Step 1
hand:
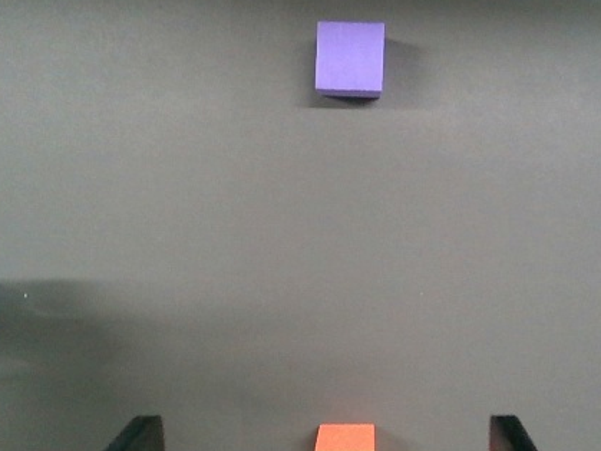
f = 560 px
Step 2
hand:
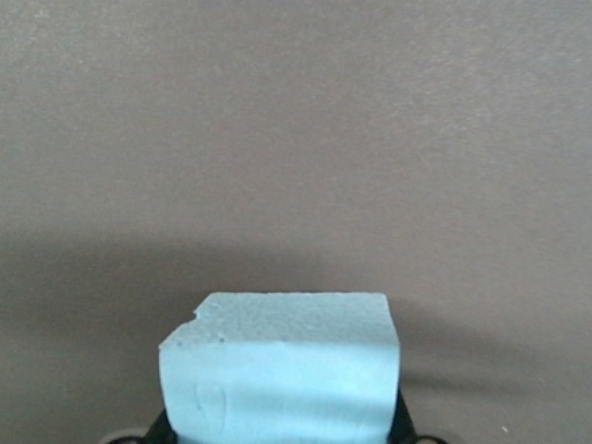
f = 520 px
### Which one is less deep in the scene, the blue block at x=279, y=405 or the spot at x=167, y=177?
blue block at x=279, y=405

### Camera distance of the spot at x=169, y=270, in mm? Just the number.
197

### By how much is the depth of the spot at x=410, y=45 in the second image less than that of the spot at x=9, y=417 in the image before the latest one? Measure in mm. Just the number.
471

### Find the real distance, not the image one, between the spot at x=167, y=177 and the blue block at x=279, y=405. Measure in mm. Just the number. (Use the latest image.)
99

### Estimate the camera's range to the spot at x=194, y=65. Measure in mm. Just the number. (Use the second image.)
189

